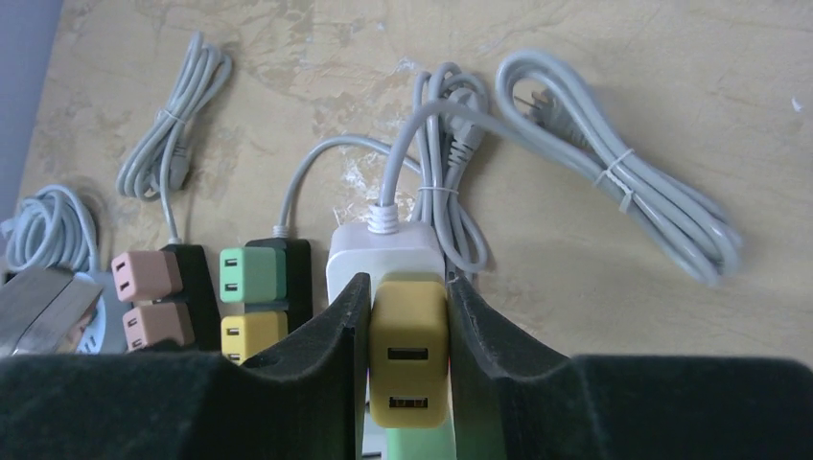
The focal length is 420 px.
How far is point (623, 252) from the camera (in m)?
0.270
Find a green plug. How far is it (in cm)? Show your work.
Position in the image: (252, 265)
Edges: (220, 275), (285, 275)
Span in the image = 285 - 220 = 65 px
Real span ~ 4.8 cm
Distance = focal length * real span / span in the image = 420 * 4.8 / 65 = 31.0 cm
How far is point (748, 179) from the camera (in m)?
0.246
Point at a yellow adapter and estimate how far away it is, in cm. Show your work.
Position in the image: (407, 320)
Edges: (408, 281), (408, 426)
Span in the image = 426 - 281 = 145 px
Real span ~ 4.4 cm
Distance = focal length * real span / span in the image = 420 * 4.4 / 145 = 12.7 cm
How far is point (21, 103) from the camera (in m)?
0.588
